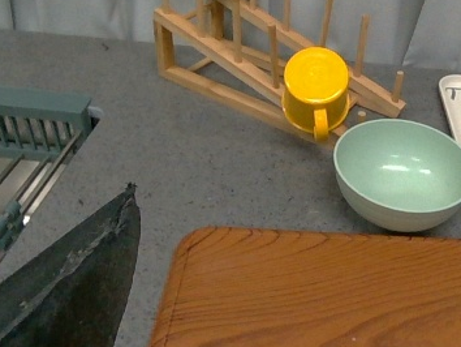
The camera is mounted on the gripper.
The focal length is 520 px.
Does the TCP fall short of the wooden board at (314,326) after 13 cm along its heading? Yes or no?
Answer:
yes
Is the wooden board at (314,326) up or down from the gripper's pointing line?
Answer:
down
